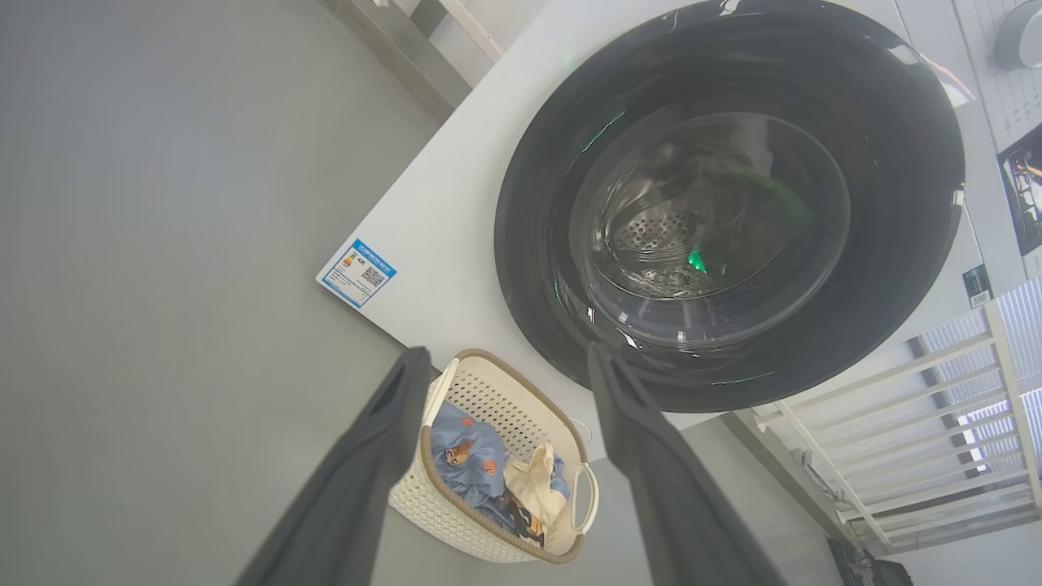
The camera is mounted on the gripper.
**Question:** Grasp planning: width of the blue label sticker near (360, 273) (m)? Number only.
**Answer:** 0.063

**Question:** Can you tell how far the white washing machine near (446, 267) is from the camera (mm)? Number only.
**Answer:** 523

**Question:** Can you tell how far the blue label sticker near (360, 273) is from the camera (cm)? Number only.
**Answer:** 54.4

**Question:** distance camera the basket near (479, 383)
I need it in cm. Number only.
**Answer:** 61.6

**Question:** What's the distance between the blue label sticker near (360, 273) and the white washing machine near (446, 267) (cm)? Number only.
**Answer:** 12.3

